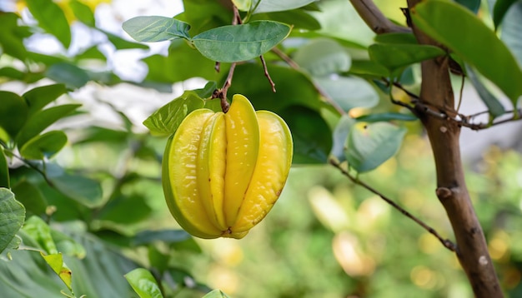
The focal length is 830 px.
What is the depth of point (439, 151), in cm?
64.7
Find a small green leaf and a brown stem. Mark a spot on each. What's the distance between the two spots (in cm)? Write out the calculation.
Small green leaf: at (240, 41), depth: about 52.5 cm
Brown stem: at (396, 206), depth: about 69.2 cm
Offset across the image: about 17.1 cm
Depth offset = 69.2 - 52.5 = 16.7 cm
Distance = sqrt(offset across the image^2 + depth offset^2) = sqrt(17.1^2 + 16.7^2) = 23.9 cm
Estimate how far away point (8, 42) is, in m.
0.817
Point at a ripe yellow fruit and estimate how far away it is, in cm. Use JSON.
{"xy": [225, 169], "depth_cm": 53.8}
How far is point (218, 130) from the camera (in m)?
0.531
